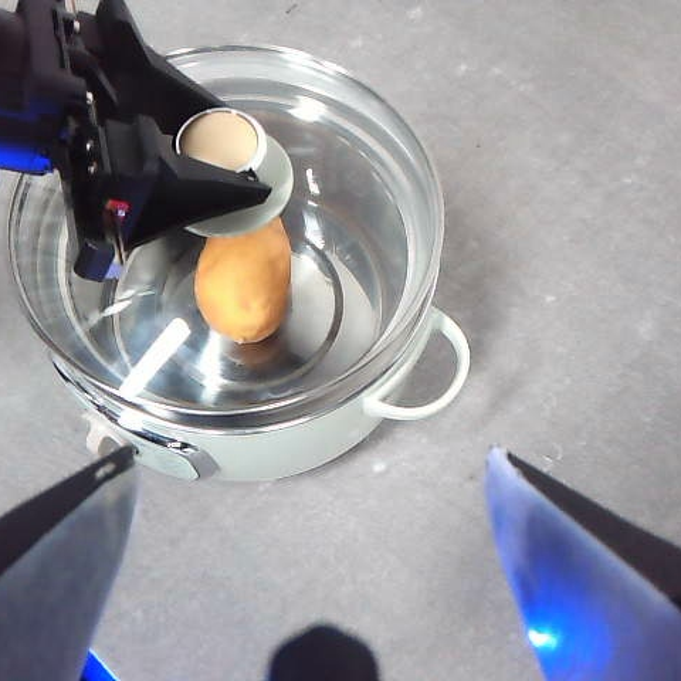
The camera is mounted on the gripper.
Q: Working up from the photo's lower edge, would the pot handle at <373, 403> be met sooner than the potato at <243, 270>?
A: yes
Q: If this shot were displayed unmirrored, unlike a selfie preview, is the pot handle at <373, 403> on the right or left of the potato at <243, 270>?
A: right
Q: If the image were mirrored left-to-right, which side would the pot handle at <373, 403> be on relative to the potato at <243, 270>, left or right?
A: left
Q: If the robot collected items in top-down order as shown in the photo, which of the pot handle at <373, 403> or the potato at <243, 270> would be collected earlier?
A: the potato
